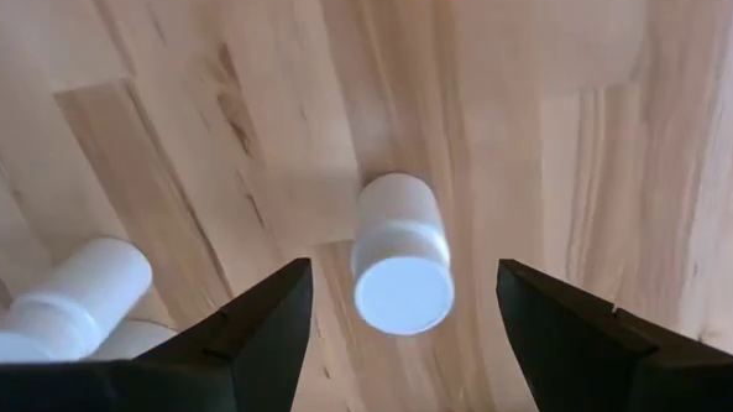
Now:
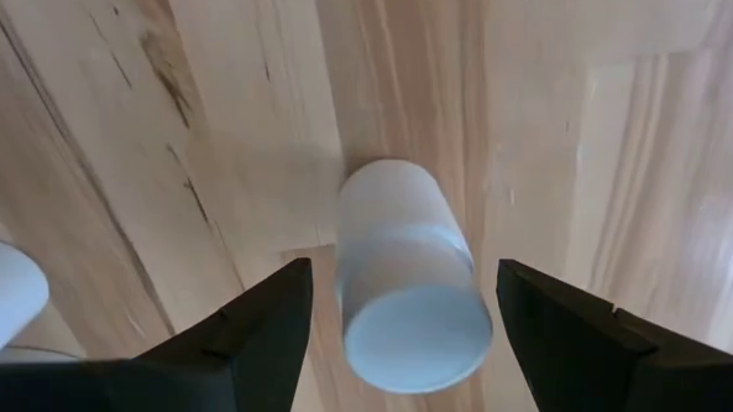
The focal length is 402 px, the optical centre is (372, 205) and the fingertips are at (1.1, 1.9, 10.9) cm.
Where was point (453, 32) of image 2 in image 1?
[435, 79]
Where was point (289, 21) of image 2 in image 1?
[317, 79]
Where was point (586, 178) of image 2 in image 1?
[551, 185]
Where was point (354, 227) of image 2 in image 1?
[364, 221]
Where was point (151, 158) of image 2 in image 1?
[223, 178]
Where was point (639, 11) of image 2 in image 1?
[576, 57]
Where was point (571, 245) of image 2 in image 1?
[546, 239]
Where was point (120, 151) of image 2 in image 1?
[202, 174]
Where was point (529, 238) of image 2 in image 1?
[509, 233]
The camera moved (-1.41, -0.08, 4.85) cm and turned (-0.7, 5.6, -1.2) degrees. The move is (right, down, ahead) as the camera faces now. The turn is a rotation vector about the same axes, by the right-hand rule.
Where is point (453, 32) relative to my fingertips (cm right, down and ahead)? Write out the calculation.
Match in image 1: (435, 79)
Lens distortion: small
With the camera's turn undone = (435, 79) rotated by (0.7, -5.6, 1.2) degrees = (398, 76)
Shift in x = 398 - 453 = -55 px
Pixels from centre = 398 - 372 = 26 px
Depth = (focal length * move right - pixels from centre * move ahead) / shift = (402 * (-1.41) - 26 * 4.85) / (-55) = (-566.82 - 126.1) / (-55) = -692.92 / (-55) = 12.6 cm
Right of the camera = (x - centre x) * depth / focal length = (453 - 372) * 12.6 / 402 = 2.5 cm
Down from the camera = (y - centre y) * depth / focal length = (32 - 205) * 12.6 / 402 = -5.4 cm
Offset = (right, down, depth) - fingertips = (2.5, -5.4, 12.6) - (1.1, 1.9, 10.9) = (1.4, -7.3, 1.7) cm
Is that point where the fingertips would close? no
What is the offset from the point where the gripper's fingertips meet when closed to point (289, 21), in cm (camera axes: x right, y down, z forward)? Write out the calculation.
Match in image 1: (317, 79)
Lens distortion: small
With the camera's turn undone = (317, 79) rotated by (0.7, -5.6, 1.2) degrees = (279, 70)
Shift in y = 70 - 21 = 49 px
Pixels from centre = 70 - 205 = -135 px
Depth = (focal length * move down - pixels from centre * move ahead) / shift = (402 * (-0.08) - (-135) * 4.85) / 49 = (-32.16 - (-654.75)) / 49 = 622.59 / 49 = 12.7 cm
Right of the camera = (x - centre x) * depth / focal length = (289 - 372) * 12.7 / 402 = -2.6 cm
Down from the camera = (y - centre y) * depth / focal length = (21 - 205) * 12.7 / 402 = -5.8 cm
Offset = (right, down, depth) - fingertips = (-2.6, -5.8, 12.7) - (1.1, 1.9, 10.9) = (-3.7, -7.7, 1.8) cm
Is that point where the fingertips would close? no
